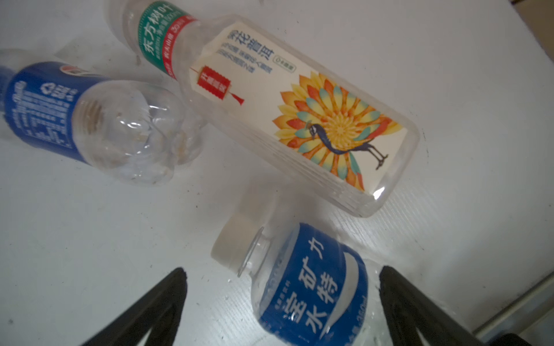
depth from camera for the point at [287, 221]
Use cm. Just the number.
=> 16.6
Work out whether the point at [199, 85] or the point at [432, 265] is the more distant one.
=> point at [432, 265]
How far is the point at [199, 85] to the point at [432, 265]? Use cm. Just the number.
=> 21.3
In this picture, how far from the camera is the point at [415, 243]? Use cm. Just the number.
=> 16.0
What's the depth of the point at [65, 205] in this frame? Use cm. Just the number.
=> 16.7
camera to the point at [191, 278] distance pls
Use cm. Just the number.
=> 16.6
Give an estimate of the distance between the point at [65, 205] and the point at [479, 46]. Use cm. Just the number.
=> 38.0
